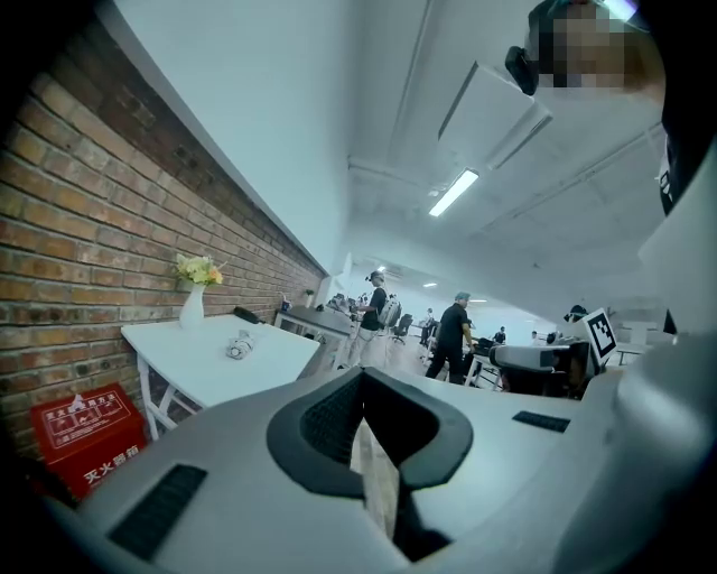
State how much farther from the camera the surface at (461, 165) is than the surface at (299, 141). (in m)
0.77
From this vantage point, how far off is the surface at (380, 212) in m?
3.60
Give the 3D distance separating the surface at (461, 165) and the surface at (308, 295). (in m)
2.66
the surface at (243, 391) or the surface at (308, 295) nearer to camera
surface at (243, 391)
Check whether the distance from the camera to the surface at (305, 308) is below 4 m. Write 1 for yes and 0 for no.
1
depth of the surface at (261, 351)
(in m)
0.64
Tell me how far it is between the surface at (305, 308) and the surface at (261, 351). (in m)
1.64
